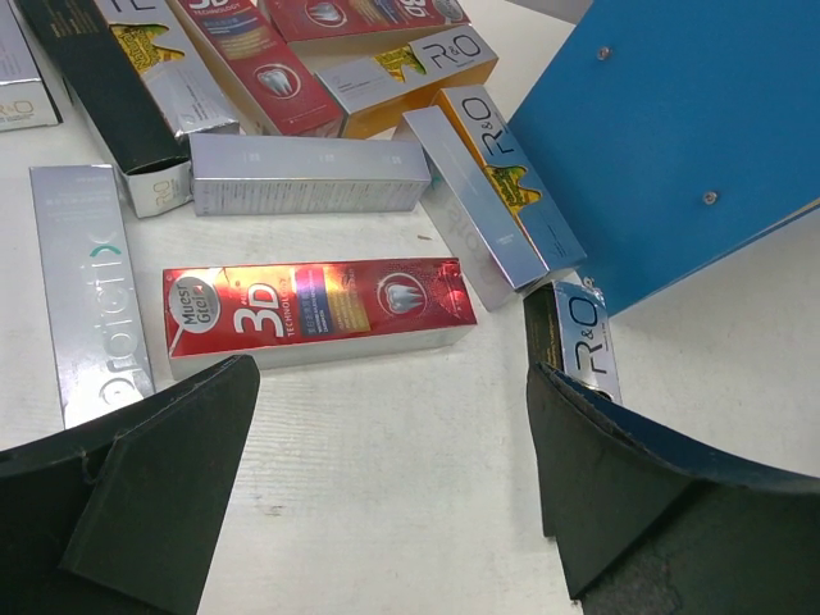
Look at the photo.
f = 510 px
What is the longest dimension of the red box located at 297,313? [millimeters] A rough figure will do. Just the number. 190
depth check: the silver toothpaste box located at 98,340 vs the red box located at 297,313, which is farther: red box
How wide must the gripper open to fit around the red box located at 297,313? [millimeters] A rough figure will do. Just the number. 63
